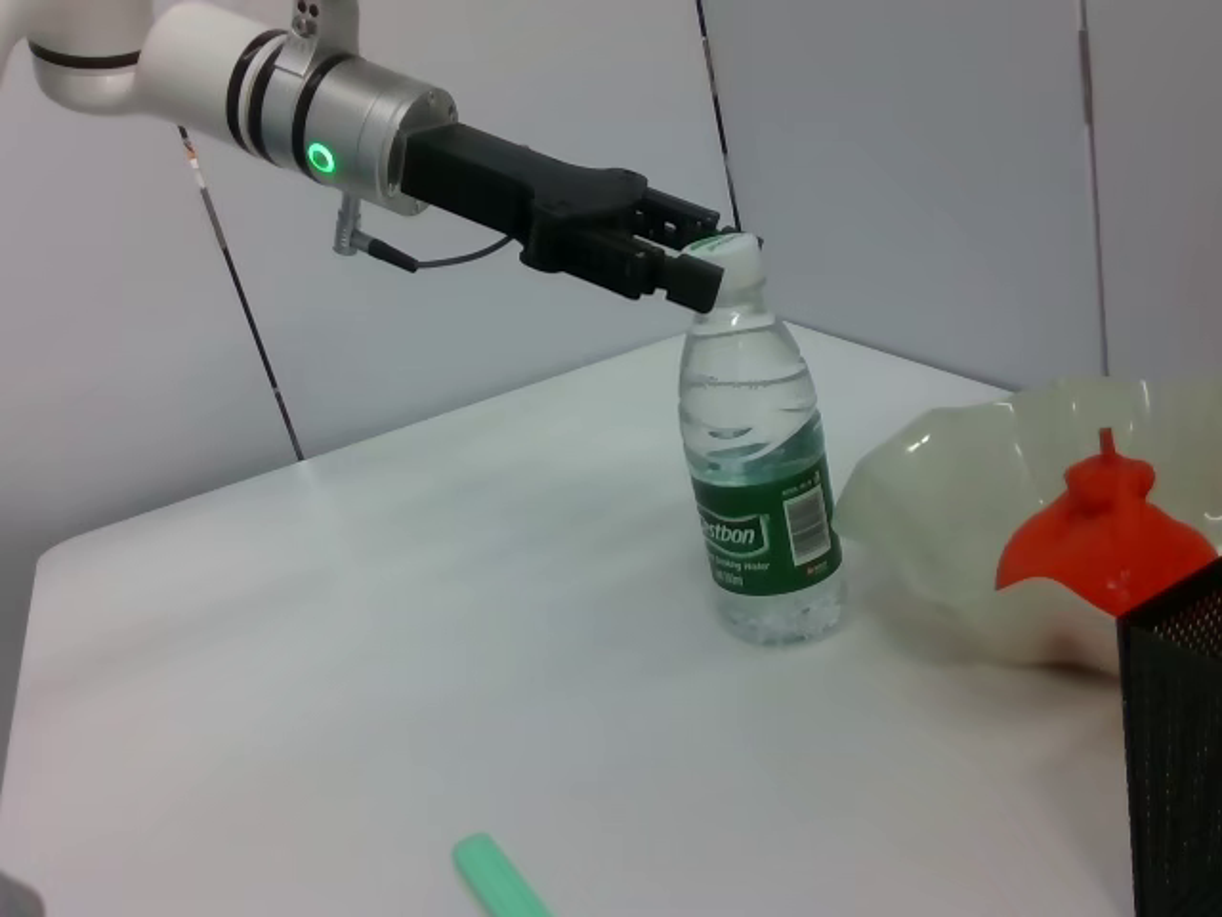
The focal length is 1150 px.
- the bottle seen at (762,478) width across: 58mm
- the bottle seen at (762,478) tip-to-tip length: 178mm
